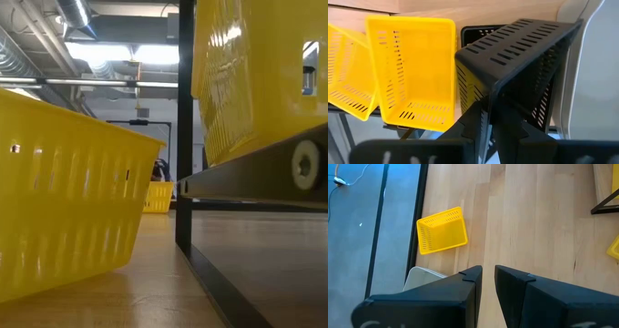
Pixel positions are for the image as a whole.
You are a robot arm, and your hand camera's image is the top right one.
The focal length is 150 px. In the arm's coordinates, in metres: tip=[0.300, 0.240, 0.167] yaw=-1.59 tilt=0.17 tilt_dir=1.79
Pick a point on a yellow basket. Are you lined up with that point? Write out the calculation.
Yellow basket: pixel (416, 68)
Going straight down, the gripper lands at: (494, 60)
Offset right in the image ≈ -0.133 m
Offset up in the image ≈ -0.019 m
Image right, in the arm's axes = (cos(yaw), sin(yaw)) = (cos(-1.59), sin(-1.59)) = (-0.019, -1.000)
Image up, in the arm's axes = (-sin(yaw), cos(yaw)) = (1.000, -0.019)
Move = offset right × image right + offset up × image up = -0.133 × (-0.019, -1.000) + (-0.019) × (1.000, -0.019) = (-0.016, 0.133) m
Goal = tip + move = (0.300, 0.240) + (-0.016, 0.133) = (0.284, 0.373) m
Distance to move = √((-0.016)² + 0.133²) = 0.134 m
Lined up (within 0.02 m)? 0.134 ≥ 0.02, so no
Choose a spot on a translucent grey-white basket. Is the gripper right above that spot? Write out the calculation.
Translucent grey-white basket: pixel (596, 77)
Going straight down, the gripper lands at: (494, 60)
Offset right in the image ≈ 0.152 m
Offset up in the image ≈ -0.020 m
Image right, in the arm's axes = (cos(yaw), sin(yaw)) = (cos(-1.59), sin(-1.59)) = (-0.019, -1.000)
Image up, in the arm's axes = (-sin(yaw), cos(yaw)) = (1.000, -0.019)
Move = offset right × image right + offset up × image up = 0.152 × (-0.019, -1.000) + (-0.020) × (1.000, -0.019) = (-0.023, -0.152) m
Goal = tip + move = (0.300, 0.240) + (-0.023, -0.152) = (0.277, 0.088) m
Distance to move = √((-0.023)² + (-0.152)²) = 0.154 m
Lined up (within 0.02 m)? 0.154 ≥ 0.02, so no
